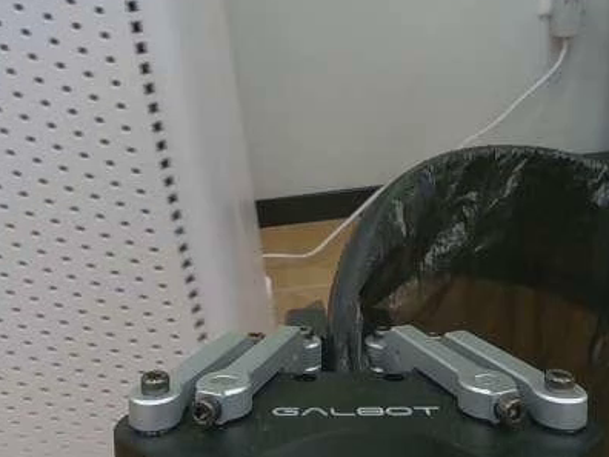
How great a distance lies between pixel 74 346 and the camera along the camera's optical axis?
0.487 meters

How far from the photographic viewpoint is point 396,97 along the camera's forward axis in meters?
1.087

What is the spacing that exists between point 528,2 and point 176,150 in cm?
82.8

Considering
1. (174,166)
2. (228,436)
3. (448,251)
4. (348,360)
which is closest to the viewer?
(228,436)

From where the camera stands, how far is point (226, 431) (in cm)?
12.6

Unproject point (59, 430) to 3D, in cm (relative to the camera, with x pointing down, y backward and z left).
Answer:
(17.0, -52.4, 20.8)

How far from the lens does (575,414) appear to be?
0.406 ft

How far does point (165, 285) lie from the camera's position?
0.463 metres

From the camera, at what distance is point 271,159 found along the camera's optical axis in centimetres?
113.2

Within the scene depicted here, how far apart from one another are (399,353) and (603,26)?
1.077 m

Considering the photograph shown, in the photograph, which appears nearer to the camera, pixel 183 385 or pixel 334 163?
pixel 183 385

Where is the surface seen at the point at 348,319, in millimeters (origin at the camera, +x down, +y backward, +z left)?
(27, -188, -13)

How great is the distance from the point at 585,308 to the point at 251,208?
0.433 m

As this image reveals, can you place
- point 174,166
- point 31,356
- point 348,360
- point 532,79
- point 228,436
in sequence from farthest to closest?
point 532,79 > point 31,356 > point 174,166 > point 348,360 > point 228,436

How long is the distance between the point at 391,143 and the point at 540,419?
1026 millimetres

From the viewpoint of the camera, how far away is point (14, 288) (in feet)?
1.515

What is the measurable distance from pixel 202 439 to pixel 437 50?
102.5 cm

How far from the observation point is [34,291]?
0.463 metres

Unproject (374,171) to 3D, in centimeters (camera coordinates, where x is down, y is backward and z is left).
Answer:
(-11.0, -115.0, -13.3)

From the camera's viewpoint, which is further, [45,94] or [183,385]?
[45,94]

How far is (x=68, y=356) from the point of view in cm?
49.0

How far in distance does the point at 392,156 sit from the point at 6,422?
2.641ft

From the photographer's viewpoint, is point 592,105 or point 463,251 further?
point 592,105
